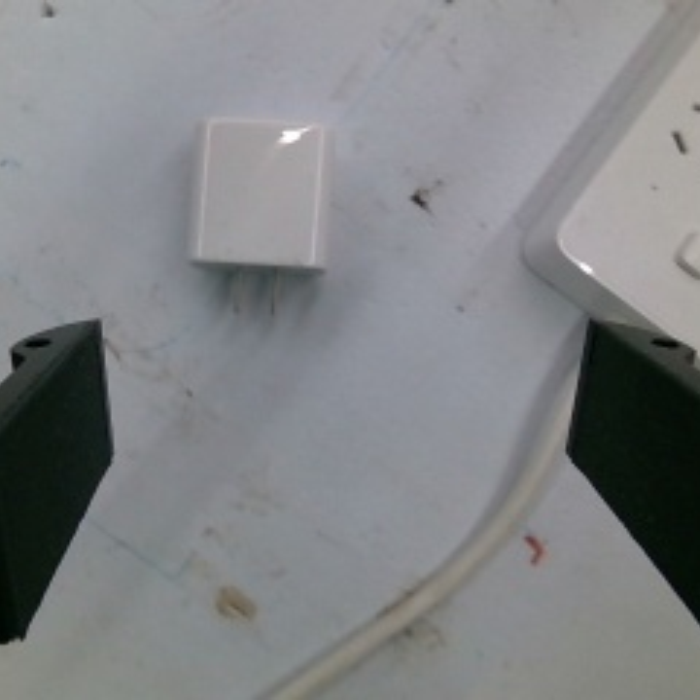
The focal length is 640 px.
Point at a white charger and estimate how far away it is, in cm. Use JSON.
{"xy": [261, 193], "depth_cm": 21.1}
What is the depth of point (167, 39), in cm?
23.5
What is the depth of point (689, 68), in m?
0.206
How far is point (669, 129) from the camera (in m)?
0.205
